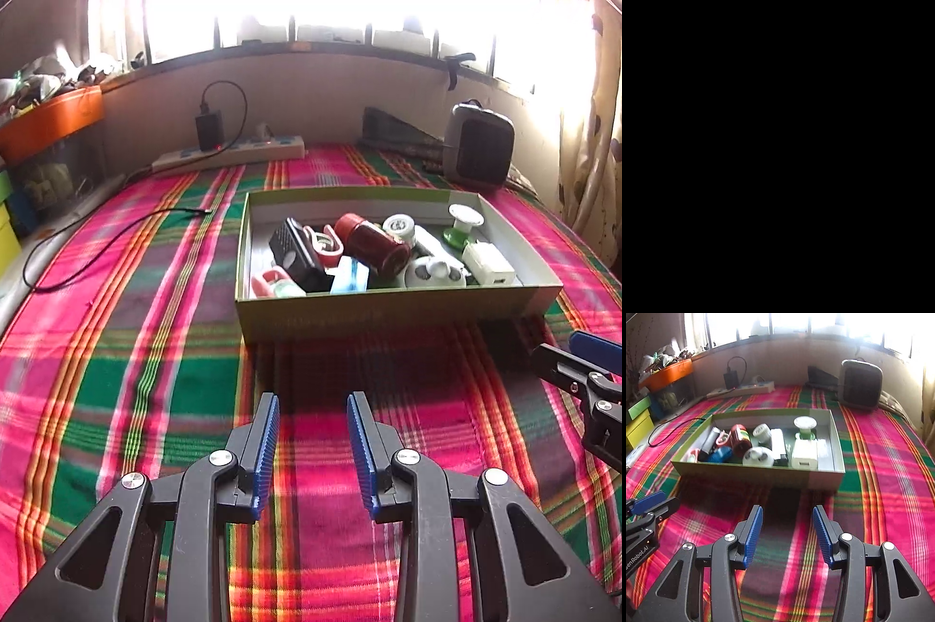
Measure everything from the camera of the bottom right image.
At what distance from the camera does the white charger block near (804, 454) appear? A rough figure will do. Tell me briefly. That's 18 centimetres.
Can you tell how far the shallow green box near (749, 472) is from the camera? A rough figure will do. Tell me briefly. 16 centimetres or so.
I want to know how far the spot at pixel (833, 376) is from the camera. A rough figure will do. Tell me briefly. Around 40 centimetres.
Which is the far one, the grey heater near (860, 382) or the dark red jar near (740, 440)? Tell me briefly. The grey heater lies farther out.
how far away is the blue case near (721, 454) from the white round cap near (758, 455)
A rough figure will do. Tell me briefly. Looks like 6 centimetres.
Guess how far the blue case near (721, 454) is from the lens. A rough figure will do. Tell me briefly. Around 21 centimetres.
Where along the depth axis is the white round cap near (758, 455), counting from the camera? A rough figure will do. Tell me briefly. It's 19 centimetres away.
